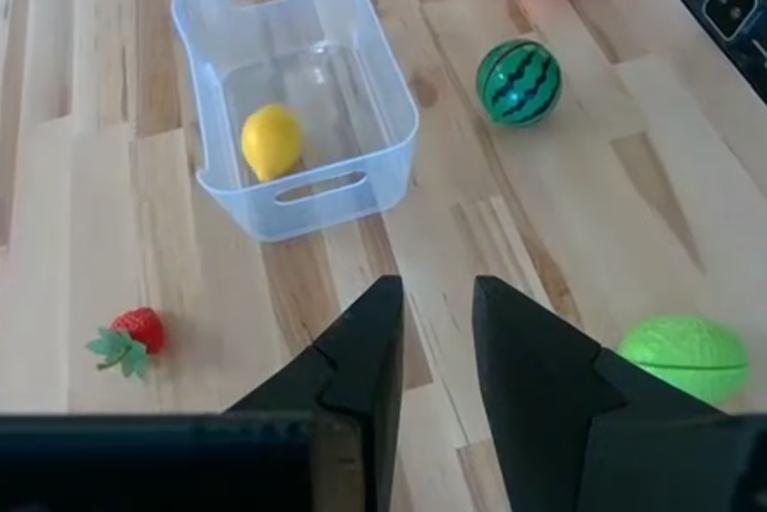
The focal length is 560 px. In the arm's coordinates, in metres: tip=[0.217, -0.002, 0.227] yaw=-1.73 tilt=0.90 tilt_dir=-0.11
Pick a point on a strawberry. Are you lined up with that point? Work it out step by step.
Strawberry: pixel (131, 341)
Where the gripper would land if lowered straight down: (442, 466)
Error right in the picture ≈ -0.185 m
Error up in the picture ≈ 0.065 m
Picture right, in the arm's axes = (cos(yaw), sin(yaw)) = (cos(-1.73), sin(-1.73)) = (-0.159, -0.987)
Picture up, in the arm's axes = (-sin(yaw), cos(yaw)) = (0.987, -0.159)
Move = error right × picture right + error up × picture up = -0.185 × (-0.159, -0.987) + 0.065 × (0.987, -0.159) = (0.094, 0.172) m
Goal = tip + move = (0.217, -0.002) + (0.094, 0.172) = (0.311, 0.170) m
Distance to move = √(0.094² + 0.172²) = 0.196 m
Lined up (within 0.02 m)? 0.196 ≥ 0.02, so no
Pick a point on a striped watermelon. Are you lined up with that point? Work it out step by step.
Striped watermelon: pixel (520, 71)
Where the gripper would land if lowered straight down: (442, 466)
Error right in the picture ≈ 0.064 m
Error up in the picture ≈ 0.249 m
Picture right, in the arm's axes = (cos(yaw), sin(yaw)) = (cos(-1.73), sin(-1.73)) = (-0.159, -0.987)
Picture up, in the arm's axes = (-sin(yaw), cos(yaw)) = (0.987, -0.159)
Move = error right × picture right + error up × picture up = 0.064 × (-0.159, -0.987) + 0.249 × (0.987, -0.159) = (0.236, -0.103) m
Goal = tip + move = (0.217, -0.002) + (0.236, -0.103) = (0.453, -0.105) m
Distance to move = √(0.236² + (-0.103)²) = 0.257 m
Lined up (within 0.02 m)? 0.257 ≥ 0.02, so no
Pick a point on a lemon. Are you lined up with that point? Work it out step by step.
Lemon: pixel (273, 124)
Where the gripper would land if lowered straight down: (442, 466)
Error right in the picture ≈ -0.112 m
Error up in the picture ≈ 0.215 m
Picture right, in the arm's axes = (cos(yaw), sin(yaw)) = (cos(-1.73), sin(-1.73)) = (-0.159, -0.987)
Picture up, in the arm's axes = (-sin(yaw), cos(yaw)) = (0.987, -0.159)
Move = error right × picture right + error up × picture up = -0.112 × (-0.159, -0.987) + 0.215 × (0.987, -0.159) = (0.230, 0.076) m
Goal = tip + move = (0.217, -0.002) + (0.230, 0.076) = (0.447, 0.074) m
Distance to move = √(0.230² + 0.076²) = 0.242 m
Lined up (within 0.02 m)? 0.242 ≥ 0.02, so no
